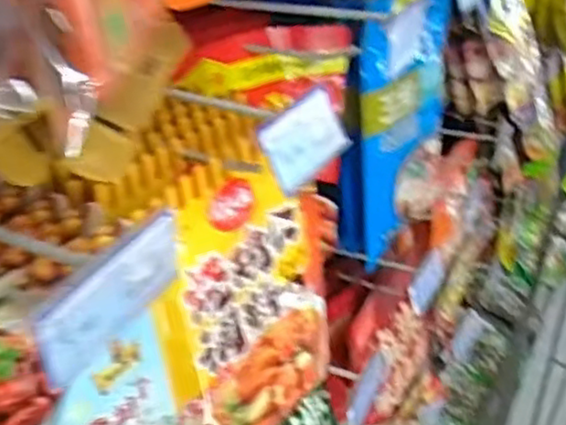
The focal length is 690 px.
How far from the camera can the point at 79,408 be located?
369mm

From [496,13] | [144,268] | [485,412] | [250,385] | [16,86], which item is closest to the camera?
[16,86]

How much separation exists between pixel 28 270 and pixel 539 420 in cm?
95.6

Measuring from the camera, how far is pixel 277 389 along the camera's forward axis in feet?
1.735

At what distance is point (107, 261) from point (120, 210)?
142 millimetres

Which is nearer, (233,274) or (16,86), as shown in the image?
(16,86)

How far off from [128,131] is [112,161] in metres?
0.020

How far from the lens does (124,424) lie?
0.394 meters

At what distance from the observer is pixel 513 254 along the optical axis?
194.6 cm

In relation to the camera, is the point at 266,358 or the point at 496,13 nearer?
the point at 266,358

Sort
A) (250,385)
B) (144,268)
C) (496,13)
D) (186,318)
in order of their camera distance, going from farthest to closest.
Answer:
(496,13), (250,385), (186,318), (144,268)

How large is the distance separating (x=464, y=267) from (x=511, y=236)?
710 millimetres

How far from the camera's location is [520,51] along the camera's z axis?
40.53 inches

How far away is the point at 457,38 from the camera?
98.4 cm

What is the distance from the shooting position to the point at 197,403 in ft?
1.547

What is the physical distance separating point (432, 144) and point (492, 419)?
1.097 metres

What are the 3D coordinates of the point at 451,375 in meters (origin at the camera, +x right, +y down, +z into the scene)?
(0.402, 0.388, 1.651)

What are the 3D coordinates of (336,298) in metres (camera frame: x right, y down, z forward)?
(0.071, 0.112, 0.907)

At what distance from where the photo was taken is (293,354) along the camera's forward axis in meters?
0.540

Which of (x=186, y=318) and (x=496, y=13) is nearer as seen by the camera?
(x=186, y=318)

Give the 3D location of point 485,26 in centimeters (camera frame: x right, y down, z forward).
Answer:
(27.7, -25.5, 94.7)

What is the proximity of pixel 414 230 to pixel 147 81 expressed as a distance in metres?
0.913

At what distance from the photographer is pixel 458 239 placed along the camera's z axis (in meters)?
1.230
